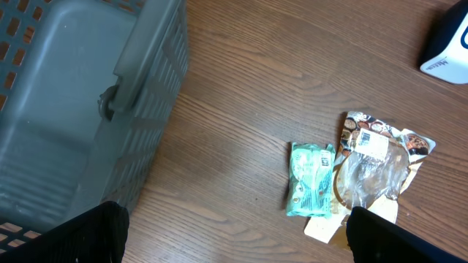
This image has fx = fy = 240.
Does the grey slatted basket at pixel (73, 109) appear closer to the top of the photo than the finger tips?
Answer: Yes.
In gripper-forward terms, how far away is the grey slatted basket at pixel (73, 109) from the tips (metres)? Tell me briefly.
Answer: 0.292 meters ahead.
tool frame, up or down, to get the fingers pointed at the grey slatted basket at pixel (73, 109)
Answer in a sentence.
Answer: It's down in the gripper's frame.
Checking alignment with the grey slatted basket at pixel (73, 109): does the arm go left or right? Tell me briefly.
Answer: Left, that's it.
